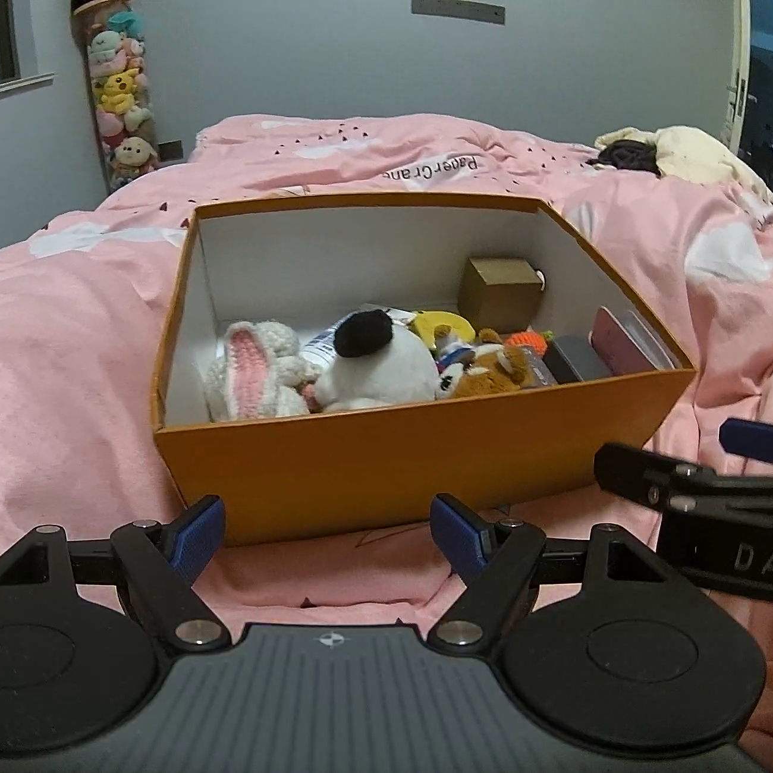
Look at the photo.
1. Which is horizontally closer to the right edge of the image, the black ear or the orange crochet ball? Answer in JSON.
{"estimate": "the orange crochet ball"}
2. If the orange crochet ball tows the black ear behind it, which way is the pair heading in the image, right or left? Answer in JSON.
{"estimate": "right"}
